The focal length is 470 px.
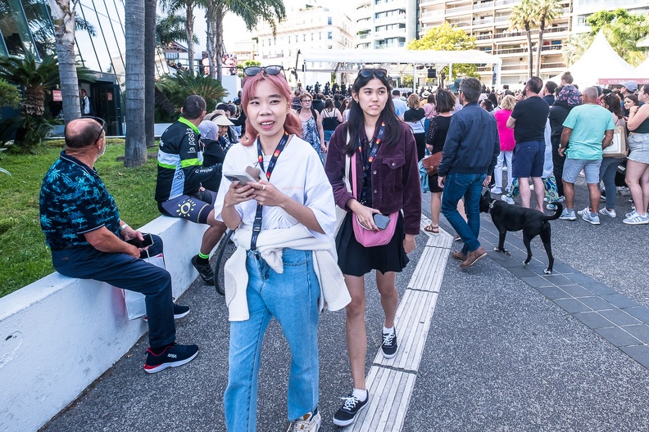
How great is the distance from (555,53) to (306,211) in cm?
8556

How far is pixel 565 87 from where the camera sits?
8.51 meters

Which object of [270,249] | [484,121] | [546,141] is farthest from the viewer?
[546,141]

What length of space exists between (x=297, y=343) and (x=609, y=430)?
6.16 feet

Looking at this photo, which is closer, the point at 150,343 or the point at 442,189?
the point at 150,343

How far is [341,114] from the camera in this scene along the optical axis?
14938 millimetres

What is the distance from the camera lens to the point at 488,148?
5.16m

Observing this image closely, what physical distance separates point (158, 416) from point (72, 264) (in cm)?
111

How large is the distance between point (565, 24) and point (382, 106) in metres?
86.9

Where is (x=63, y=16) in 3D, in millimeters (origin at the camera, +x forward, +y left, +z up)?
(8062, 4502, 3442)

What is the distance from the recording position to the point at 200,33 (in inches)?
1781

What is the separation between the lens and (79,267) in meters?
3.03

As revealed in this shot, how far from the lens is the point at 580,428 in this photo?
2.68m

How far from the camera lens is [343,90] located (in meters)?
32.6

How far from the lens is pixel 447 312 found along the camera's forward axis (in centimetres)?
425

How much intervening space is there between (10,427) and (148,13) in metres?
11.5

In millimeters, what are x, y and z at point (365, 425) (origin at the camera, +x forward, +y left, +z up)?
(2730, -242, -1223)

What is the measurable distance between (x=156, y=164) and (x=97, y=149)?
742 cm

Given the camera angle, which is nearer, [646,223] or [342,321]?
[342,321]

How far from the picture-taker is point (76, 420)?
281 cm

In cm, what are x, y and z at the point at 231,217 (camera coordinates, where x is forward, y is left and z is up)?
(211, 42, -1)

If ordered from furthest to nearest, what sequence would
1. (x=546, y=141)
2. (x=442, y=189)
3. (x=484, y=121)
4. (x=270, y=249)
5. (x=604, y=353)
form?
(x=546, y=141) > (x=442, y=189) > (x=484, y=121) > (x=604, y=353) > (x=270, y=249)
